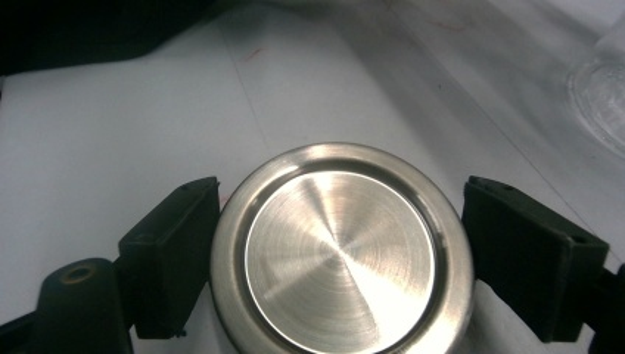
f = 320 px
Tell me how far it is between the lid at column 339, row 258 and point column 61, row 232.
Around 10 cm.

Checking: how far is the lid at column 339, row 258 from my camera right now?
Around 8 cm.

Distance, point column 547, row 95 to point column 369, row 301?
Around 13 cm.

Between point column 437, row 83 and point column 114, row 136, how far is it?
Around 14 cm.

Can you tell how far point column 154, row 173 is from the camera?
Around 12 cm.

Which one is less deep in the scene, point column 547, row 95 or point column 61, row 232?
Point column 61, row 232.

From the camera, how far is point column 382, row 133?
Around 13 cm.

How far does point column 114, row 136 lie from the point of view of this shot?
Around 13 cm.

